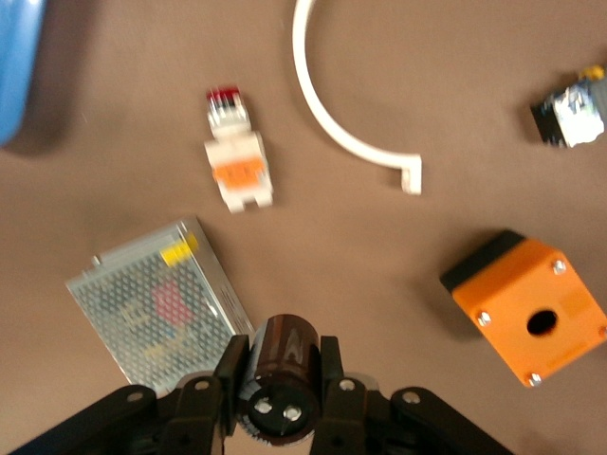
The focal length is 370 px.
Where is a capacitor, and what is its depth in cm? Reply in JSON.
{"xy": [279, 397], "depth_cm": 12.3}
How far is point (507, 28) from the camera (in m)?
0.25
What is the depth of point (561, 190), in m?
0.28
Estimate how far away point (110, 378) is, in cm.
32.9
